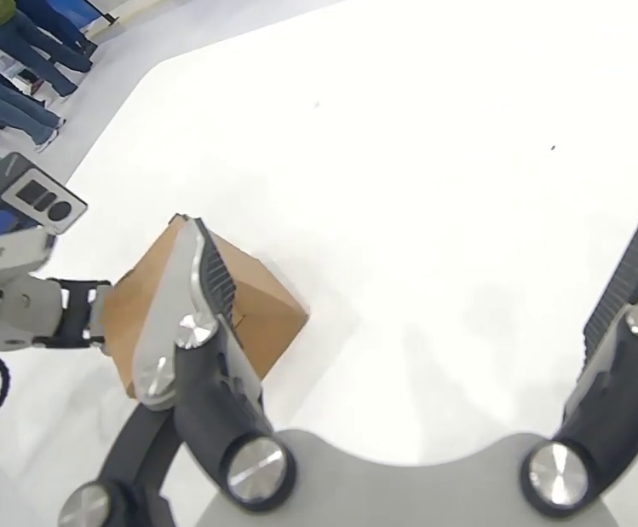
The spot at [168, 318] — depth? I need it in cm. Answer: 9.8
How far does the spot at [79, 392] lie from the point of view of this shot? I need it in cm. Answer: 42.2
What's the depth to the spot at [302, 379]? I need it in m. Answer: 0.280
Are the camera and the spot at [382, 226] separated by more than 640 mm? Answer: No
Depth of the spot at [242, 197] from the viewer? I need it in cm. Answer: 41.4
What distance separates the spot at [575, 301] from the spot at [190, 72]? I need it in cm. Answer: 67.6
